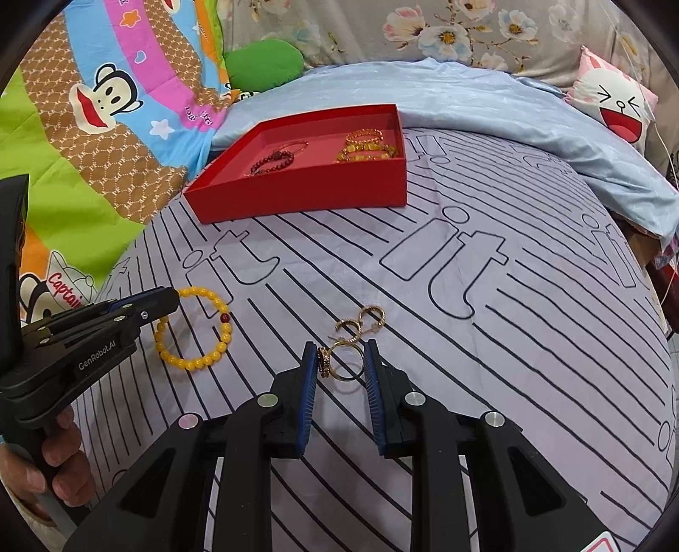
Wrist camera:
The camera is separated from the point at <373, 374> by 92mm.
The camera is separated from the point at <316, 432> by 130mm.
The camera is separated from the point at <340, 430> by 129mm.
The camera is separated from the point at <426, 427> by 61mm.
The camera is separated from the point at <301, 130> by 395mm.
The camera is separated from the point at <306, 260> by 213mm.
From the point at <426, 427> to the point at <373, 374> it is 33mm.
